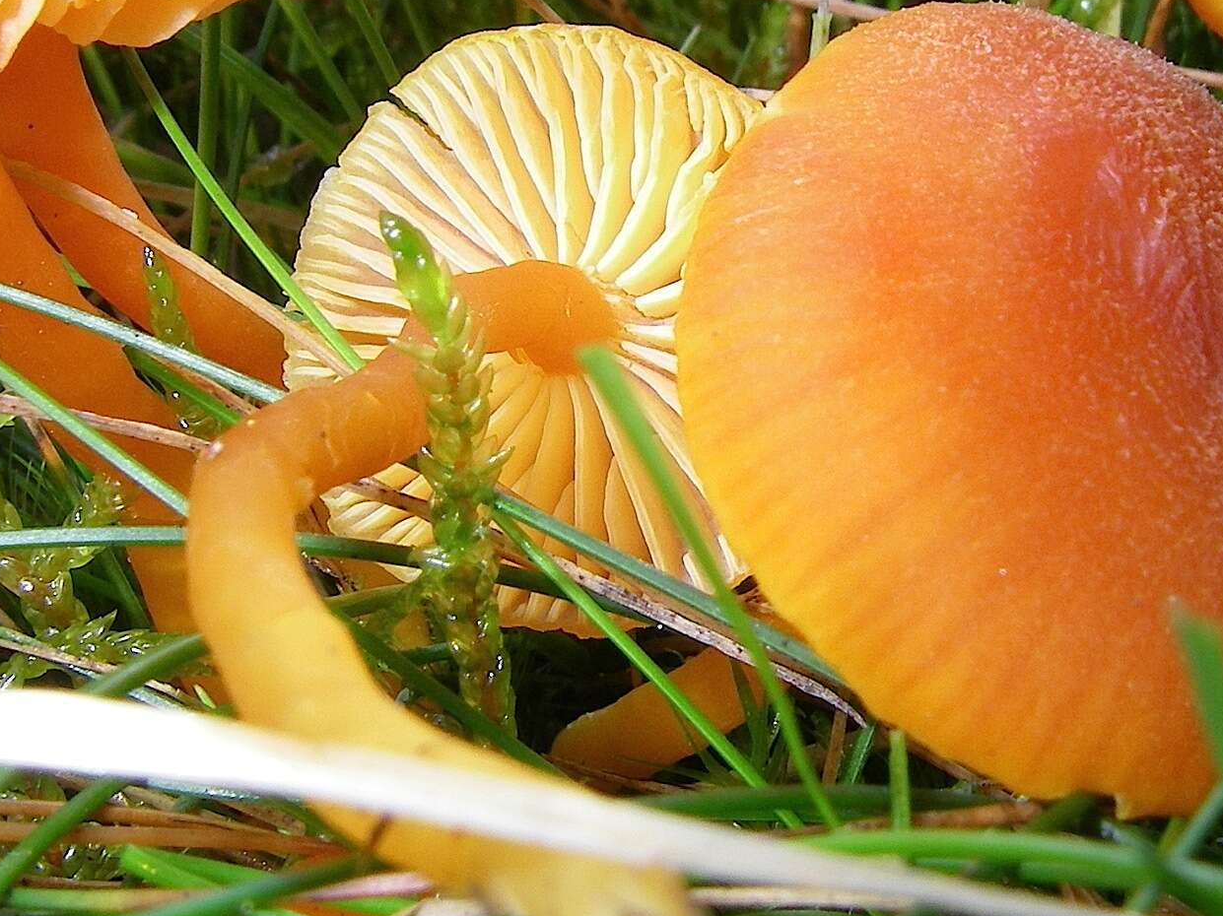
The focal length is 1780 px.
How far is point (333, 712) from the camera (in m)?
0.05
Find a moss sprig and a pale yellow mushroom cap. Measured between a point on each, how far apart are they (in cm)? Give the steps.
Moss sprig: pixel (455, 475), depth: about 6.2 cm
Pale yellow mushroom cap: pixel (531, 196), depth: about 8.0 cm
Difference in the image plane: about 1.0 cm
Depth difference = 8.0 - 6.2 = 1.8 cm
Distance = sqrt(difference in the image plane^2 + depth difference^2) = sqrt(1.0^2 + 1.8^2) = 2.1 cm
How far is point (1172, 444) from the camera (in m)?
0.06
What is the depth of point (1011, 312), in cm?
5.9
